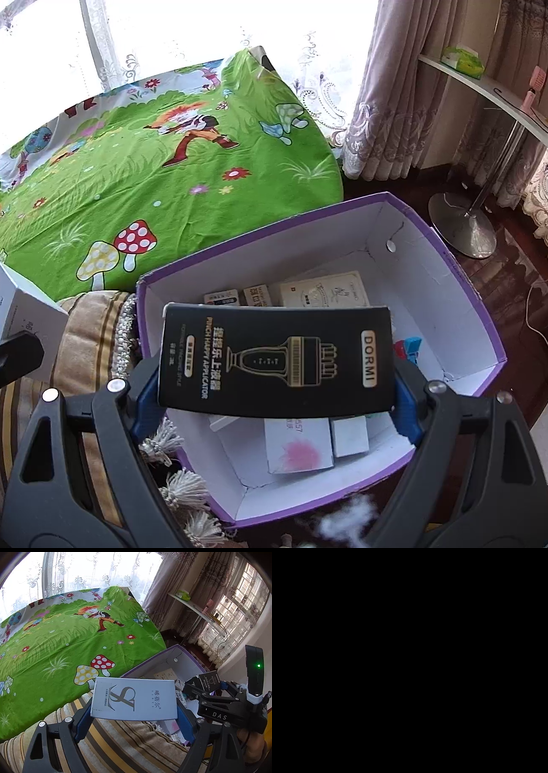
From where the picture was taken, the white carton located at column 134, row 698 is about 9 cm away.
Point column 192, row 720 lies at roughly 7 cm from the camera.
From where the picture was taken, point column 153, row 710 is about 9 cm away.
A string stretched from point column 192, row 720 to the white carton located at column 134, row 698 would measure 5 cm.
Weighing point column 164, row 618 against point column 180, row 656 for camera distance, the nearer is point column 180, row 656.
The distance from the camera to point column 220, row 648 comes out to 115 cm.
